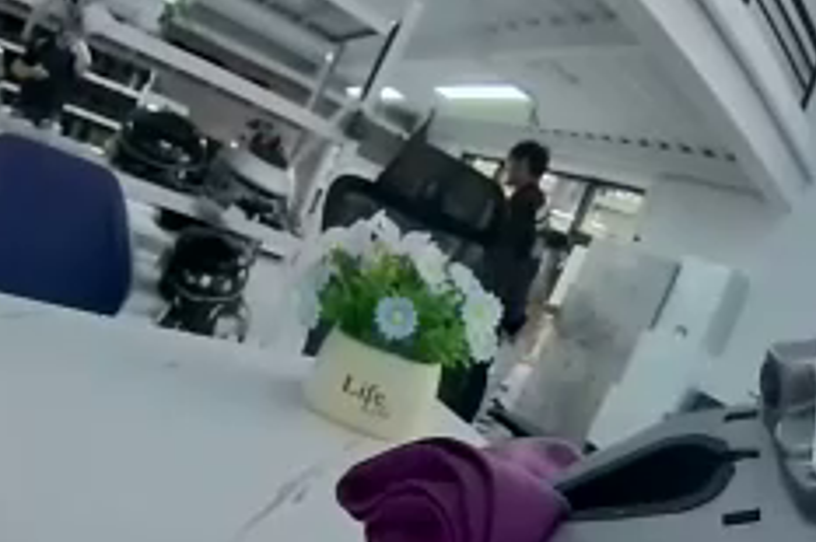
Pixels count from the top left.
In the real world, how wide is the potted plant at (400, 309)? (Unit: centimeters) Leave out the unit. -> 18.3
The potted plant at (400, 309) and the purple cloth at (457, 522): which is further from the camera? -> potted plant
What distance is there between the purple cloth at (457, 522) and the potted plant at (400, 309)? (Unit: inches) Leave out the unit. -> 10.6
